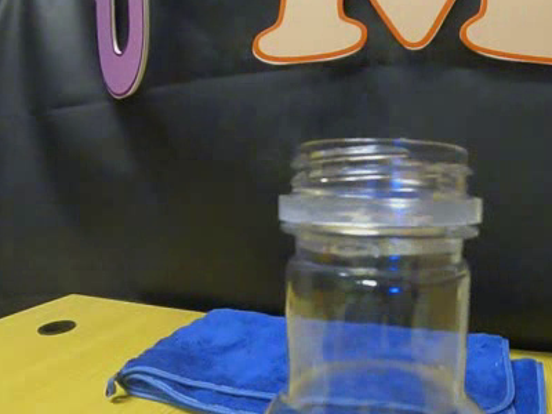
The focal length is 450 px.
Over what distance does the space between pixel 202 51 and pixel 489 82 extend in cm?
36.0

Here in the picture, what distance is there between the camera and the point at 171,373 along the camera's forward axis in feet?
1.17

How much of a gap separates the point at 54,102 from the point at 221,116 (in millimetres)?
370

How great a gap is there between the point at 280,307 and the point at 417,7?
444mm

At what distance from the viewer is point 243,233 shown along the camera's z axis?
0.56 meters

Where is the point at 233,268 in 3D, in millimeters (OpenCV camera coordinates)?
(-56, 89, 575)

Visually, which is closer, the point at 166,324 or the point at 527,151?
the point at 527,151

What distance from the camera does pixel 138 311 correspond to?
25.46 inches

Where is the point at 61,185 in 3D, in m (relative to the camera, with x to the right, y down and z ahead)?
(-0.377, -0.066, 0.707)

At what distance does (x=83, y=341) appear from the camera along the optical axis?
1.690ft

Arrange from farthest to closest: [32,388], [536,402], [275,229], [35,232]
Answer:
[35,232] > [275,229] > [32,388] > [536,402]

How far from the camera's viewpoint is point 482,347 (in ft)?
1.18

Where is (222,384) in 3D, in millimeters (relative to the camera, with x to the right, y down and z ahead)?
(-50, 161, 336)

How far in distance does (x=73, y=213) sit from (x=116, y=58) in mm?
291

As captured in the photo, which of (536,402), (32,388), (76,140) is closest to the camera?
(536,402)

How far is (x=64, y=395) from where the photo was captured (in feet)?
1.19

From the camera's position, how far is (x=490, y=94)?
0.40 meters

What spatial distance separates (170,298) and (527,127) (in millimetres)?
540

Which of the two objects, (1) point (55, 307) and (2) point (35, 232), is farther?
(2) point (35, 232)

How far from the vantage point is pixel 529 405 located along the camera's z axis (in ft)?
0.86

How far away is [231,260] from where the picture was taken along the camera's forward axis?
0.58m

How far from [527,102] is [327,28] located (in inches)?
9.47

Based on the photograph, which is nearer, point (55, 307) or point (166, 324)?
point (166, 324)
